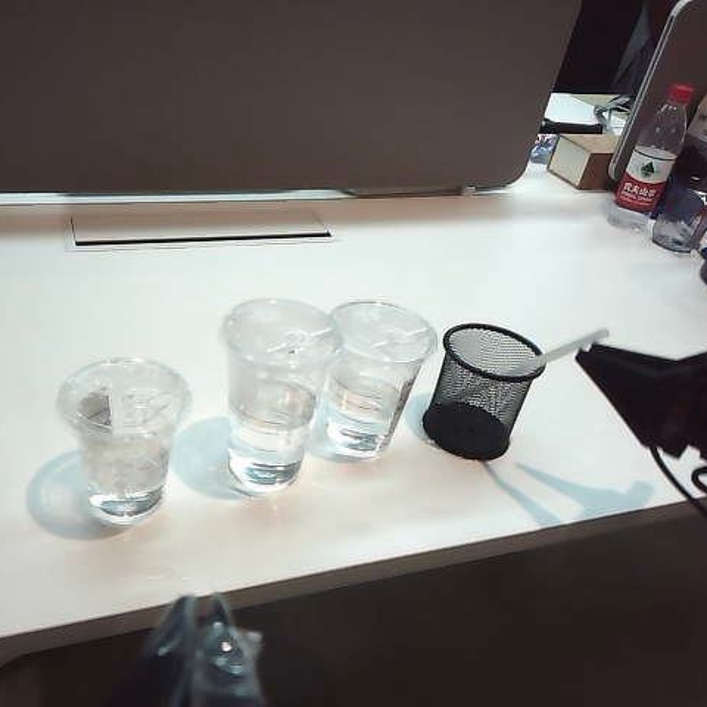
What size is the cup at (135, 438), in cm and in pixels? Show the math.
Physical size ≈ 12.3 cm
Edges: (111, 359), (156, 507)
Size in pixels = √((156 - 111)² + (507 - 359)²) = 155 px
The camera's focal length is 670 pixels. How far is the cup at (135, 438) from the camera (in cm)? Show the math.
Distance from the camera = focal length · physical size / size in pixels = 670 · 12.3 / 155 = 53.2 cm
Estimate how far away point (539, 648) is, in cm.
127.8
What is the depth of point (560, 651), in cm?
127.6
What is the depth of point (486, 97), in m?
1.093
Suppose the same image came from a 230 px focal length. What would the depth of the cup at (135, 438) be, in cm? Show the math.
Distance from the camera = focal length · physical size / size in pixels = 230 · 12.3 / 155 = 18.3 cm
